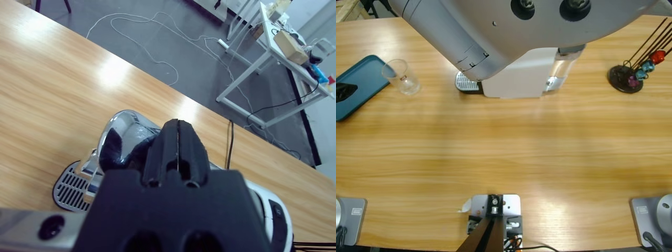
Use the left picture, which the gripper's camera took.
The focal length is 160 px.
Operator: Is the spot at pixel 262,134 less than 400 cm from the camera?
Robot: yes
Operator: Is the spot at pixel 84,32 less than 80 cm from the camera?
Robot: no
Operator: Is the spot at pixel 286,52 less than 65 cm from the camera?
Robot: no
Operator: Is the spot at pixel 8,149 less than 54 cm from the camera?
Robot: yes
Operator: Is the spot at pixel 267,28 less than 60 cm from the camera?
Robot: no
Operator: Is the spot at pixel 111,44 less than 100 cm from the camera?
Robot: no
